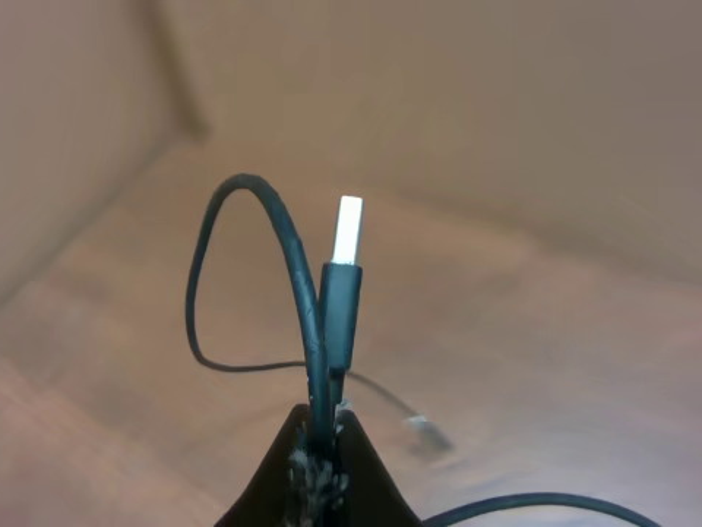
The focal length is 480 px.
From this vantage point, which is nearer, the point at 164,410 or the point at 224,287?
the point at 164,410

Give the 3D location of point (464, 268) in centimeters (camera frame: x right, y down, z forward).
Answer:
(11.9, 0.5, 50.6)

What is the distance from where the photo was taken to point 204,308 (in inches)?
19.70

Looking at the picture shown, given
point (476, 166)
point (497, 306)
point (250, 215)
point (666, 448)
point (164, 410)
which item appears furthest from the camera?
point (250, 215)

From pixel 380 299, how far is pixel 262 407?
0.519 feet

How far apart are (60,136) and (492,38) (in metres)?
0.478

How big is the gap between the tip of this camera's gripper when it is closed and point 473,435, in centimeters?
34.1

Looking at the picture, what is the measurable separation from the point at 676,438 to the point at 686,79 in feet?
0.917

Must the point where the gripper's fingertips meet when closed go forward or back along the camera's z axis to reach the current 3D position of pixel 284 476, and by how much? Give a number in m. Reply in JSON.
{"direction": "back", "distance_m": 0.030}

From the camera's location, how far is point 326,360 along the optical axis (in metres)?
0.090

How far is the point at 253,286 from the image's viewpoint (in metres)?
0.514

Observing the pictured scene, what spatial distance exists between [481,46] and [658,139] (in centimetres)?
16.8

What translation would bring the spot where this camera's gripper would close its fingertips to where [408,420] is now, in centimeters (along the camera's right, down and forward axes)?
(5.4, 10.2, 31.7)

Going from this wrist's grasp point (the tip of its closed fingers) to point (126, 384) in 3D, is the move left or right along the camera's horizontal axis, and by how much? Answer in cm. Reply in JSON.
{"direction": "left", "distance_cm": 21.4}

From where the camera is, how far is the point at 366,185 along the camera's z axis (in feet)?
1.948

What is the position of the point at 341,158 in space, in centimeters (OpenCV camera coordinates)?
(-1.3, -13.1, 59.8)

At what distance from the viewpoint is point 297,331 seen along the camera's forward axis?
47.4cm

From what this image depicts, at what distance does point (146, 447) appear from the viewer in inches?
16.25

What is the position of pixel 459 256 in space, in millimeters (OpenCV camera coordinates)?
(116, -7, 517)

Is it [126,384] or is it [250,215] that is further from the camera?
[250,215]

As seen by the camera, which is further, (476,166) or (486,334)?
(476,166)

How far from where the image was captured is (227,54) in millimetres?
575

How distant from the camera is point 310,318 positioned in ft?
0.299

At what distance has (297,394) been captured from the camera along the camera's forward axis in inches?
17.08

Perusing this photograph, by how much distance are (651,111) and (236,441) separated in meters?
0.443

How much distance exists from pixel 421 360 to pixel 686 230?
0.883ft

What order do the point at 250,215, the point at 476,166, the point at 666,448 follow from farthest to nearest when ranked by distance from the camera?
the point at 250,215 > the point at 476,166 > the point at 666,448
